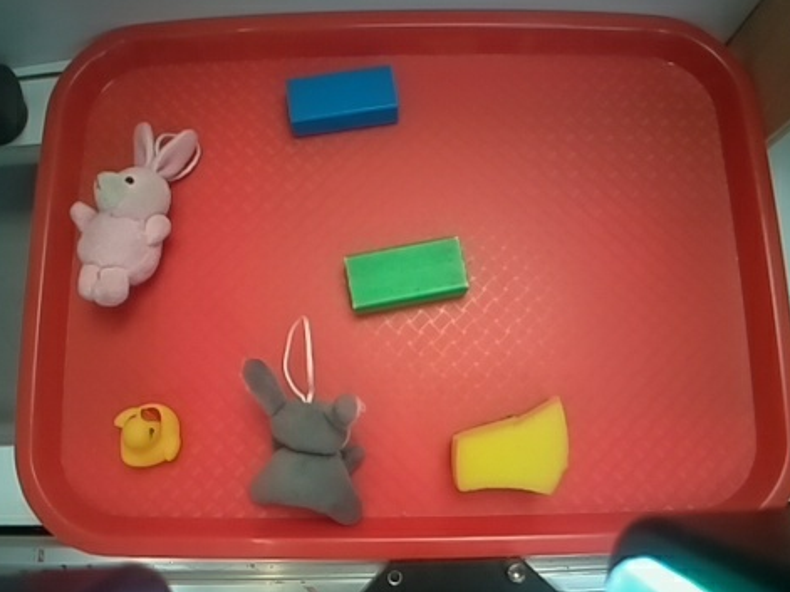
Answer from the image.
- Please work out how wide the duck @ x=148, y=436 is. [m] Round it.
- I'd put it at 0.03 metres.
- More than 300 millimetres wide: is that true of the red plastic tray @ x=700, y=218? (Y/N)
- Y.
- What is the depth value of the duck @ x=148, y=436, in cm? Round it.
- I'd estimate 27 centimetres.
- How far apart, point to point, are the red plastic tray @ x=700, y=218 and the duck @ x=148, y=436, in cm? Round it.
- I'd say 31 centimetres.
